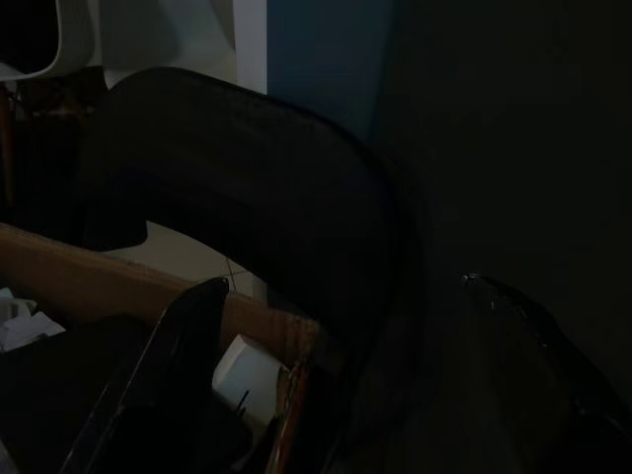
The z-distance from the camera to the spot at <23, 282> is 481 mm.
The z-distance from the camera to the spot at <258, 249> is 426 mm.
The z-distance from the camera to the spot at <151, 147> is 455 mm.
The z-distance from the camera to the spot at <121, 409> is 64 mm.
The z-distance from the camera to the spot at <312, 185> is 386 mm.
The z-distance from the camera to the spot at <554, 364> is 73 mm.
